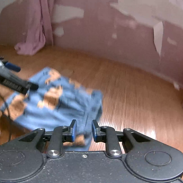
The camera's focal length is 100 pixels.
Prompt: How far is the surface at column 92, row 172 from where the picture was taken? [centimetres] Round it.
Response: Around 4 centimetres

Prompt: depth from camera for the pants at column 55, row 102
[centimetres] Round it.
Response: Around 21 centimetres

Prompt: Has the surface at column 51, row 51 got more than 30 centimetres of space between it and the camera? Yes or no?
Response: Yes

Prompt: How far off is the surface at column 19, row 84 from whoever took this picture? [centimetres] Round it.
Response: Around 16 centimetres

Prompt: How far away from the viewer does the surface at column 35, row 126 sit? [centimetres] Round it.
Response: Around 16 centimetres

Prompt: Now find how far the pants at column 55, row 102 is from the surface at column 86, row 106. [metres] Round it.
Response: Around 0.07 metres

